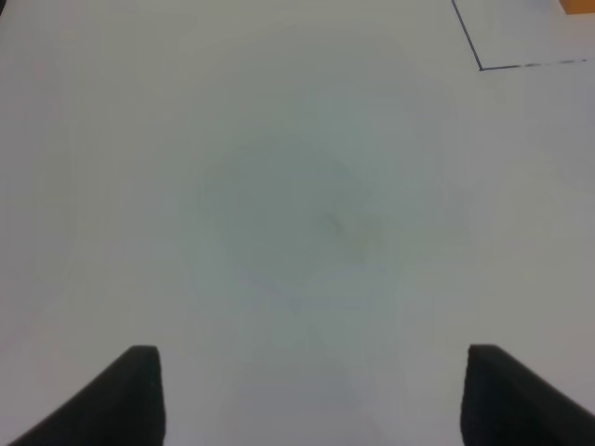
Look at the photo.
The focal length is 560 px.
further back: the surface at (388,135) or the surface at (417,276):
surface at (388,135)
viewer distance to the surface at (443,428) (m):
0.325
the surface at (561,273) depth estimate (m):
0.379
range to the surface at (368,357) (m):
0.350
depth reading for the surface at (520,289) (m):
0.373
